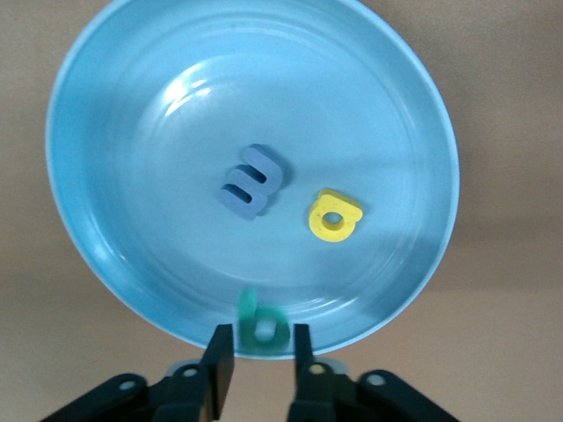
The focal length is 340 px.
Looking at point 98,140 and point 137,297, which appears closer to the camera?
point 98,140

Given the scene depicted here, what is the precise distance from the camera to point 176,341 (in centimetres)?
24.3

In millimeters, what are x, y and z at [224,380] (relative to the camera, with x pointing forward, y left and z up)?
(142, 25, -69)

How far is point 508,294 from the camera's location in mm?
192

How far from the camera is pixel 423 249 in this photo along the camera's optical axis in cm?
16.8

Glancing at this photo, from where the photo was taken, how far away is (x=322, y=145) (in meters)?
0.163

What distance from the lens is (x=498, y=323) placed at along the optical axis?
0.201m

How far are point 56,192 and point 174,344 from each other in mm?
133

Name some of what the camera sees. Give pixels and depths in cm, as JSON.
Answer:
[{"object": "blue plate", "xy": [89, 114], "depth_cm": 16.0}]

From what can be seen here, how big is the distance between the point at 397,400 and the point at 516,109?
13.5cm

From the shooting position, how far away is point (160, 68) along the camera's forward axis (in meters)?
0.155

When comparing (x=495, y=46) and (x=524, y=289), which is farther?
(x=524, y=289)

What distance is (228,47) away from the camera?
149 millimetres

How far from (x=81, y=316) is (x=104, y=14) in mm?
204

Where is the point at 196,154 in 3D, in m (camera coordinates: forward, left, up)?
(0.173, 0.045, 0.031)

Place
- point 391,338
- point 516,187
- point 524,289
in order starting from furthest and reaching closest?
point 391,338
point 524,289
point 516,187

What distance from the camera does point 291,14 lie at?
13.6 cm

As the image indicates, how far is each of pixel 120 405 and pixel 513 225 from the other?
190mm
